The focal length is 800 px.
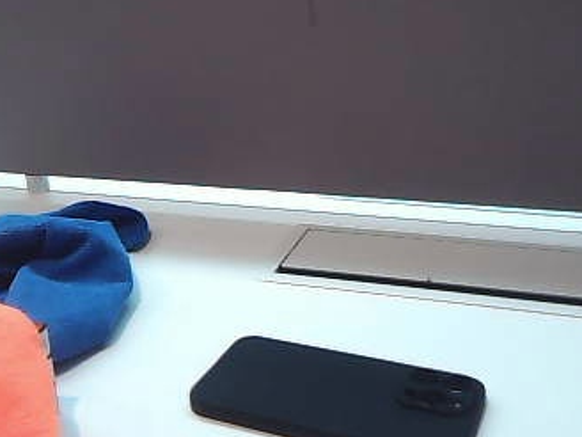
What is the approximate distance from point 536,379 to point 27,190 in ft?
1.900

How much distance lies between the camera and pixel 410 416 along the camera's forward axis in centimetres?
45.7

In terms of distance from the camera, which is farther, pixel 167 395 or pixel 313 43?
pixel 313 43

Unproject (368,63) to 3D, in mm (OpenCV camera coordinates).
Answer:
(67, -134, 691)

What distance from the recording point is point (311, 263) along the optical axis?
26.22 inches

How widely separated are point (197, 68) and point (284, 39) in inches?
3.57

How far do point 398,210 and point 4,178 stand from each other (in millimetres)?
451

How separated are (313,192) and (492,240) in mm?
169

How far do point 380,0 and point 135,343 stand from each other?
0.341 metres

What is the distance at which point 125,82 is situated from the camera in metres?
0.769

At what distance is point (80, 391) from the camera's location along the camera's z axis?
19.96 inches

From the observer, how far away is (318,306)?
1.959 feet

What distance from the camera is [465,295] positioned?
0.606 meters

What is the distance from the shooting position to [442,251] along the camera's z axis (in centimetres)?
67.8

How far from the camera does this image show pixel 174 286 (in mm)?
638

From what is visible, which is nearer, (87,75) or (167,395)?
(167,395)

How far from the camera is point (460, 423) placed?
0.450 metres

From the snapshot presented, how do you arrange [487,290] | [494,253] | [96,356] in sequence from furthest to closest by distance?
[494,253], [487,290], [96,356]

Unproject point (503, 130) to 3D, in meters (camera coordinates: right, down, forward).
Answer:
(0.178, -0.074, 0.680)

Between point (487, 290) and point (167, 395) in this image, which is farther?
point (487, 290)

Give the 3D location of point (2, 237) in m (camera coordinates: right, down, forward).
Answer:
(-0.224, 0.014, 0.626)

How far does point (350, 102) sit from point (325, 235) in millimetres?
120

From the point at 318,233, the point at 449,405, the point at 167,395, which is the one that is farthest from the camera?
the point at 318,233
